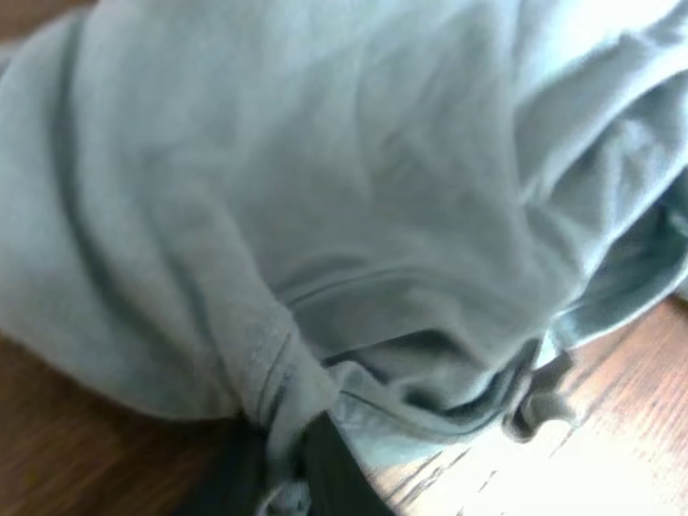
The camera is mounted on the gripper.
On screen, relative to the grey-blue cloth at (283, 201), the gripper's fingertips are lower.
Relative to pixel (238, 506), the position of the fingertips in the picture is higher.
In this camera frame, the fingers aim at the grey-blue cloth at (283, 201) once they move up.
